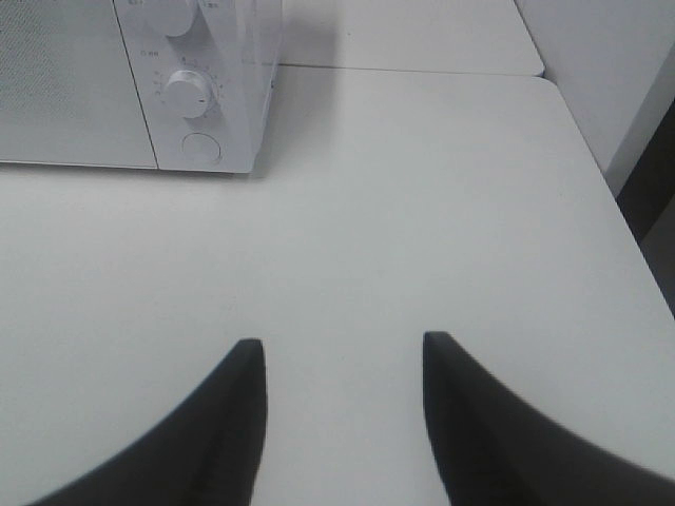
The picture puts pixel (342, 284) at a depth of 456 mm.
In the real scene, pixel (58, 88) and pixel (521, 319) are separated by 439 mm, point to point.
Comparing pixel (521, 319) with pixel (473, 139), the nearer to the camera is pixel (521, 319).
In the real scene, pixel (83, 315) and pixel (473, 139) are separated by 438 mm, point to point.
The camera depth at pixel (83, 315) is 425 mm.
